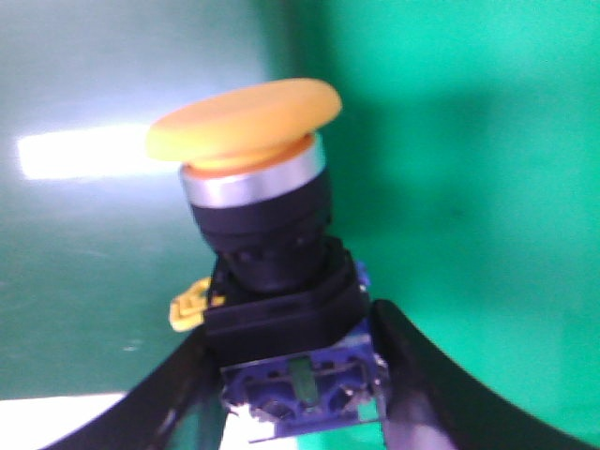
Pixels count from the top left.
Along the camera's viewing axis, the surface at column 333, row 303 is 9.4 cm out.
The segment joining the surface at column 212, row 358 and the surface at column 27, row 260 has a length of 10.6 cm.
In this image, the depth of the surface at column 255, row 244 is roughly 8.9 cm.
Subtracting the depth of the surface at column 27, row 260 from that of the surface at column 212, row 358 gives -7.2 cm.
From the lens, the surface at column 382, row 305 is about 11.1 cm away.
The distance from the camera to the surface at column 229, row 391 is 9.6 cm.
